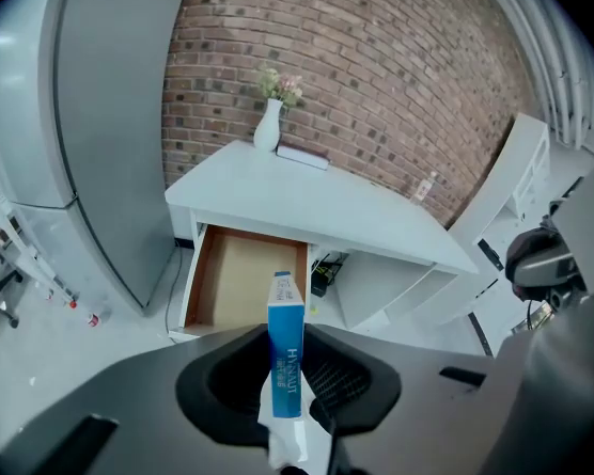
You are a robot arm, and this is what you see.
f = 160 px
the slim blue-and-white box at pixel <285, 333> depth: 9.0 cm
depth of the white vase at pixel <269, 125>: 60.6 cm
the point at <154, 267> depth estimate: 74.5 cm
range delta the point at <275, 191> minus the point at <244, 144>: -27.6 cm
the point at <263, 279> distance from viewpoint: 49.5 cm
